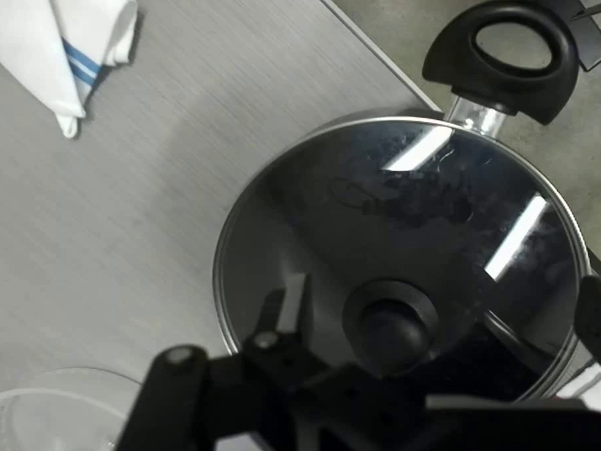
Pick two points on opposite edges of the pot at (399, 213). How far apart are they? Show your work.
True size: about 18.9 cm
Edge pixels: (255, 177), (567, 206)
Size in pixels = sqrt((567 - 255)^2 + (206 - 177)^2) = 313 px
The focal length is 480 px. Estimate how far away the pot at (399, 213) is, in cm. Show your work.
Distance from the camera = focal length * true size / size in pixels = 480 * 18.9 / 313 = 29.0 cm
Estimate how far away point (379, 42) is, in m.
1.23
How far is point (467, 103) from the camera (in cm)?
27.7
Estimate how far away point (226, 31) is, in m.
0.38
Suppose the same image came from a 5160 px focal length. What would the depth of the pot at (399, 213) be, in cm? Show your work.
Distance from the camera = focal length * true size / size in pixels = 5160 * 18.9 / 313 = 311.6 cm
